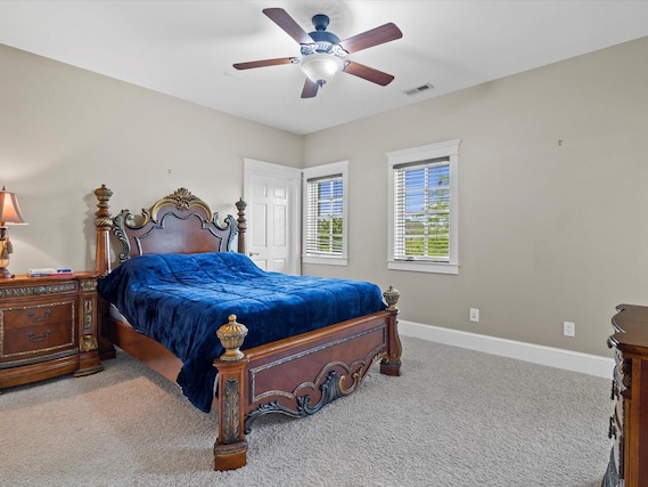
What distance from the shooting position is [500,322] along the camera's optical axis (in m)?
3.59

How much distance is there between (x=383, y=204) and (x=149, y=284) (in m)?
2.84

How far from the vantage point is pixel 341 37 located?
285cm

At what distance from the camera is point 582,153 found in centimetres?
310

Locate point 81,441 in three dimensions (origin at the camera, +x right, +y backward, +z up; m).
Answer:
(-1.37, -2.03, -1.12)

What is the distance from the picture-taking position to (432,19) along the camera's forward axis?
2611 millimetres

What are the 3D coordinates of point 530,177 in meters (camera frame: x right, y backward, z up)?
(2.00, -3.41, 0.64)

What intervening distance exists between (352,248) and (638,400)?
3907 mm

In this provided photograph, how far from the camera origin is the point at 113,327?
329 cm

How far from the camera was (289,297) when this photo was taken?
2423 millimetres

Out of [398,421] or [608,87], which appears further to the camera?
[608,87]

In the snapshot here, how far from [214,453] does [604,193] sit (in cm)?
352

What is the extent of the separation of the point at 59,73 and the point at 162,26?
135 centimetres

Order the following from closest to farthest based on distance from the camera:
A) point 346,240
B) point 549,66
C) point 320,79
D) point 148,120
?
point 320,79, point 549,66, point 148,120, point 346,240

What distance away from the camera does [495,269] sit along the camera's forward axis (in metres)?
3.64

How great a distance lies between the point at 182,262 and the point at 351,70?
2.36 m

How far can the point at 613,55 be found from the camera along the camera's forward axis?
2.96 m

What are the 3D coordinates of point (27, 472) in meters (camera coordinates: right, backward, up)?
(-1.45, -1.77, -1.12)

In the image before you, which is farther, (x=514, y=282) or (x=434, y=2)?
(x=514, y=282)

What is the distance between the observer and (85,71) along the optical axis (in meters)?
3.49

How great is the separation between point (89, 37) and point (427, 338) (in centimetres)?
431

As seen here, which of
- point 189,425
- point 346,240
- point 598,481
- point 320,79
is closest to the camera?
point 598,481

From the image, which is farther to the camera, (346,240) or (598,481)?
(346,240)
